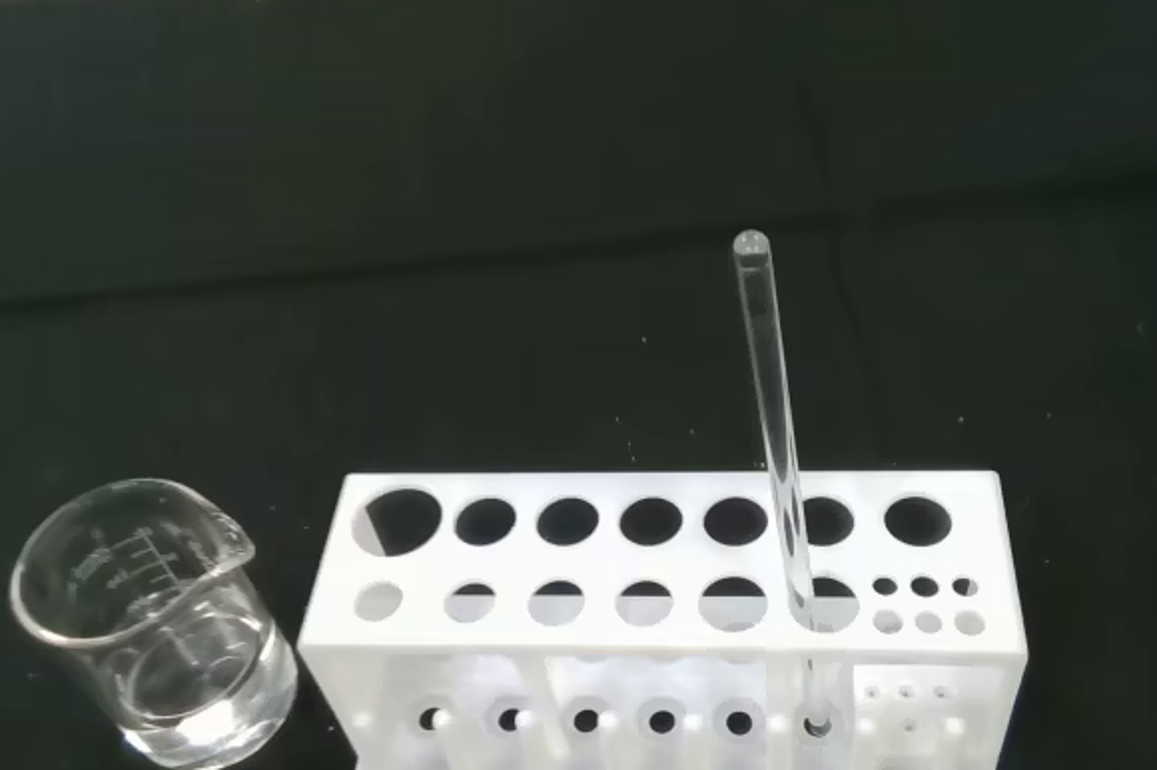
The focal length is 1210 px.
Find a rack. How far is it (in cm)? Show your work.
Pixel: (661, 629)
Edges: (310, 669), (1024, 669)
Size in pixels = 1024 - 310 = 714 px
Real size ~ 22.5 cm
Depth = focal length * real size / size in pixels = 1210 * 22.5 / 714 = 38.1 cm
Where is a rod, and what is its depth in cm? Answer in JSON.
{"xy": [778, 469], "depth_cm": 31.3}
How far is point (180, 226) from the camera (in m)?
0.674
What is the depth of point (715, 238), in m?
0.631
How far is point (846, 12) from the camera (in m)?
0.760
